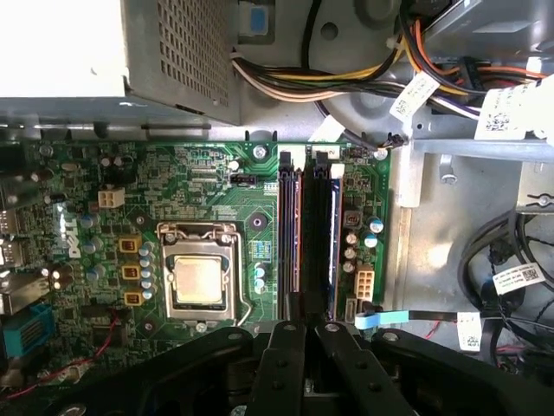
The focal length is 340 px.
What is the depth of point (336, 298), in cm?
20.8
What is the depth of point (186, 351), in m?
0.098
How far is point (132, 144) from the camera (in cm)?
20.8
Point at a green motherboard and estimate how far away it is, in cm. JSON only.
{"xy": [100, 225], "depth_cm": 22.0}
